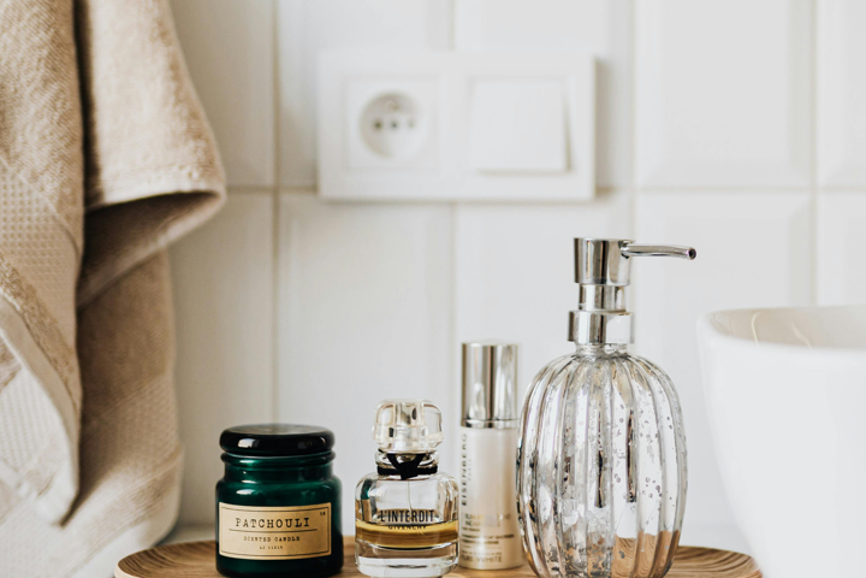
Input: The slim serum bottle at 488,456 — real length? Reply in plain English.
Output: Roughly 11.3 centimetres.
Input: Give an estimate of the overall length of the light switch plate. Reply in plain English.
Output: Looks like 15.9 centimetres.
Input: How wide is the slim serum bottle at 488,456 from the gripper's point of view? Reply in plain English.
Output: Just about 2.9 centimetres.
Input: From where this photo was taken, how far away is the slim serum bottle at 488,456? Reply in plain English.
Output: Approximately 80.6 centimetres.
